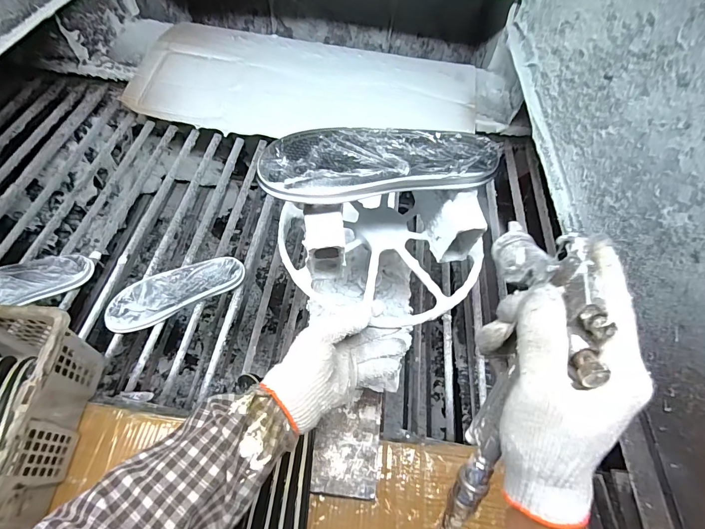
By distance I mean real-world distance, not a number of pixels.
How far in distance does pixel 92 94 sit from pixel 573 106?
4.286 ft

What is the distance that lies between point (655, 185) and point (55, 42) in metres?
1.466

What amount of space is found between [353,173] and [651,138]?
48.8 centimetres

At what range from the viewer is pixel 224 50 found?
1.124m

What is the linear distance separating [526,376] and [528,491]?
0.075 metres

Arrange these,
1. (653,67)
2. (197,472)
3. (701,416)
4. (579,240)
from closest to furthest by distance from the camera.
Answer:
(579,240) → (197,472) → (701,416) → (653,67)

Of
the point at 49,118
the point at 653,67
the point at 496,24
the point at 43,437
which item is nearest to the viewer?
the point at 43,437

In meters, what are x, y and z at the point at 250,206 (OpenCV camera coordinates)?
(-0.385, -0.219, 1.367)

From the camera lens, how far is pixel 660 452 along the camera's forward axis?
463 mm

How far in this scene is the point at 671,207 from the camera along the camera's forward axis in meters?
0.495

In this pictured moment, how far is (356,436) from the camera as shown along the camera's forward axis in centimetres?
57.1

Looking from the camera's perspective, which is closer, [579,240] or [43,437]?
[579,240]

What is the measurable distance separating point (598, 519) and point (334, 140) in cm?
68.4

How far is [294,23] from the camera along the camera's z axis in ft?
5.022

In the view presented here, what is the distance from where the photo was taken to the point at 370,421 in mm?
582

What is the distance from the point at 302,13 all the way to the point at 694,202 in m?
1.560

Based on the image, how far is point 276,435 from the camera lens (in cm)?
34.2

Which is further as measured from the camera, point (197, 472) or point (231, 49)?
point (231, 49)

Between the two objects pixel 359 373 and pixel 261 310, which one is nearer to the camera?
pixel 359 373

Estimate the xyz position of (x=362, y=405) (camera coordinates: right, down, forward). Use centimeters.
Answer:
(1.6, 23.3, 59.6)

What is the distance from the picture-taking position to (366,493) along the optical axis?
1.749 ft

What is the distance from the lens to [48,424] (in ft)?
1.611

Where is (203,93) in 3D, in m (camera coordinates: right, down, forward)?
(-0.422, -0.487, 1.024)
